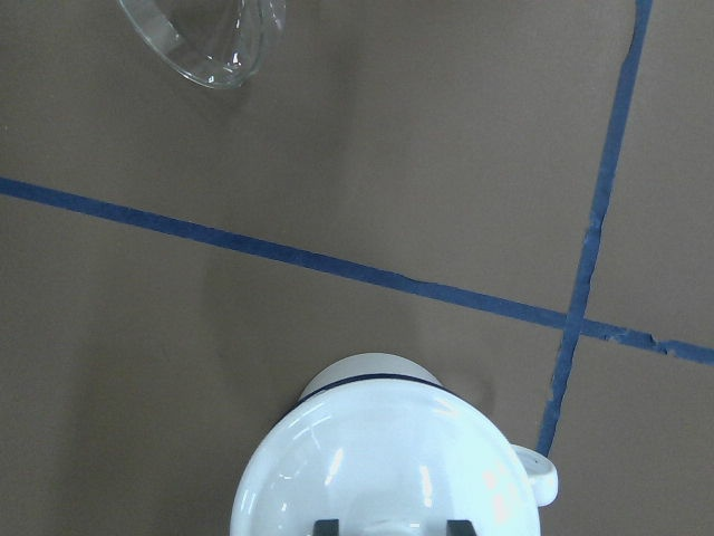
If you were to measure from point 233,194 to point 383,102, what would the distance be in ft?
0.334

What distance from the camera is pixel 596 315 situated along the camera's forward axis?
299 millimetres

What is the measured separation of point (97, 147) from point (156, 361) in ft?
0.423

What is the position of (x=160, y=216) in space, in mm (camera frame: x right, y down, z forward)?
(-114, -31, 299)

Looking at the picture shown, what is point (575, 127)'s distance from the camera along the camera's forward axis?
0.977ft

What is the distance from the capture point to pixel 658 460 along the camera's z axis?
11.81 inches

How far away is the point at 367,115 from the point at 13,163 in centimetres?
20.8

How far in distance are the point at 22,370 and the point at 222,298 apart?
12.4cm

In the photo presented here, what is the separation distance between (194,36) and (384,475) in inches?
10.36

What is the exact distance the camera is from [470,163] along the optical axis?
11.75 inches

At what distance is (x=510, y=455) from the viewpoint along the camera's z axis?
0.184 meters

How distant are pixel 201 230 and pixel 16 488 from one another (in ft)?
0.612

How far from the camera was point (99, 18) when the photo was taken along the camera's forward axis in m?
0.303

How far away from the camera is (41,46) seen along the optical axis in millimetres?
303

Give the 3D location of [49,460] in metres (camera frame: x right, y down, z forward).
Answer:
(-0.180, 0.111, 0.301)

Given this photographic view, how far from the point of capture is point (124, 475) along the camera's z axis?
30.1cm

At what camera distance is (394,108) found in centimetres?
29.9

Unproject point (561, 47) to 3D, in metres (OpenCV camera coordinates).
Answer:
(0.118, -0.128, 0.298)
